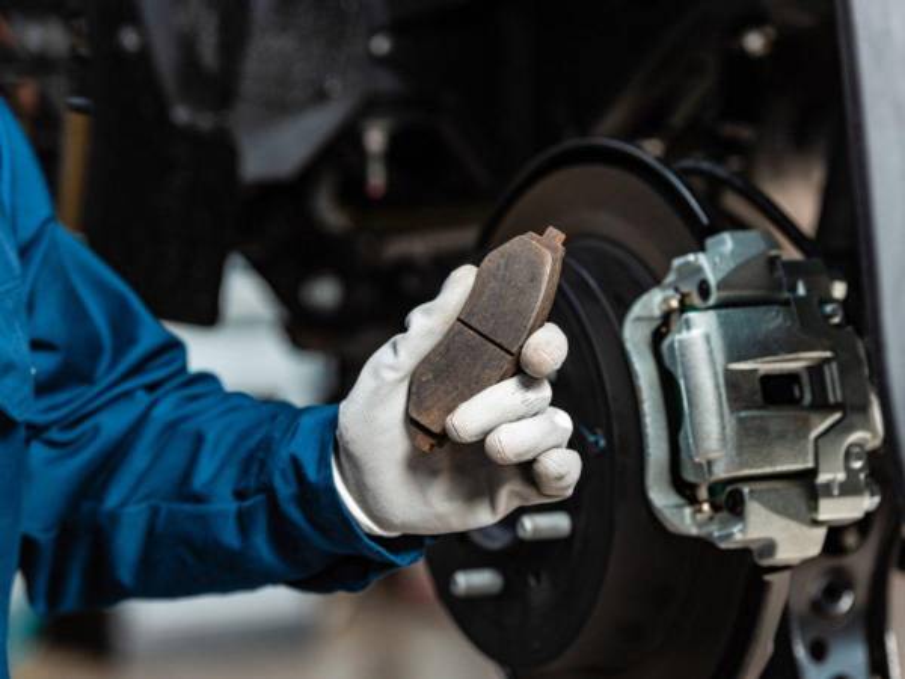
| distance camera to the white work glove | 1.1 m |
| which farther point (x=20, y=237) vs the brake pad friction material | point (x=20, y=237) |
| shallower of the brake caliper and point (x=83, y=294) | the brake caliper |
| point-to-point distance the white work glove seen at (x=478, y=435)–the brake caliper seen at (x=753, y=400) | 0.2 m |
